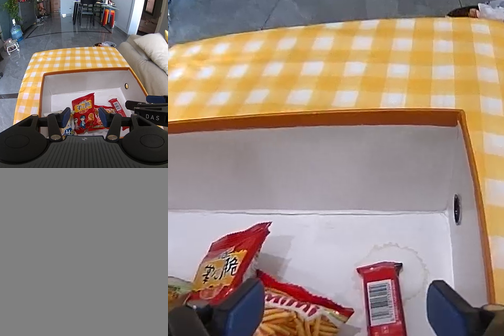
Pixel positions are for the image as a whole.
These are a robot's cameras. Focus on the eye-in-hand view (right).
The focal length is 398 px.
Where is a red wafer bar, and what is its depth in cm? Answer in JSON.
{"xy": [386, 324], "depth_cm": 26.4}
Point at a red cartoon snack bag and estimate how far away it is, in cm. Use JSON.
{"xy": [225, 265], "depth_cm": 28.0}
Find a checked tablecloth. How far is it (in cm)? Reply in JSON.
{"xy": [353, 69], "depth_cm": 48.8}
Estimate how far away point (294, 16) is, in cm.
152.0
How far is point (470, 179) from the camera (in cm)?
22.4
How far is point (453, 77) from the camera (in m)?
0.455
